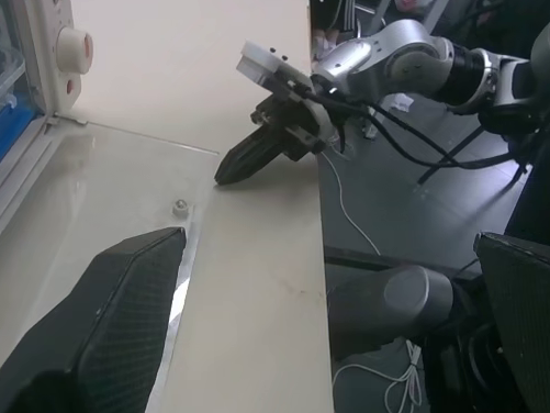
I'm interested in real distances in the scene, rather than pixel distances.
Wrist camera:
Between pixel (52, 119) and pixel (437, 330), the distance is 47.2 centimetres.
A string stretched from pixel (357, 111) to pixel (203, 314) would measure 23.0 centimetres.
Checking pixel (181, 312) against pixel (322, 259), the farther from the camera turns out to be pixel (322, 259).
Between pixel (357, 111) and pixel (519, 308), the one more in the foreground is pixel (519, 308).
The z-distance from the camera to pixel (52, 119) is 38.1 centimetres.
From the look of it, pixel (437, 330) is 51.8 centimetres from the camera.
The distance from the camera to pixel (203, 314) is 32.4 centimetres.
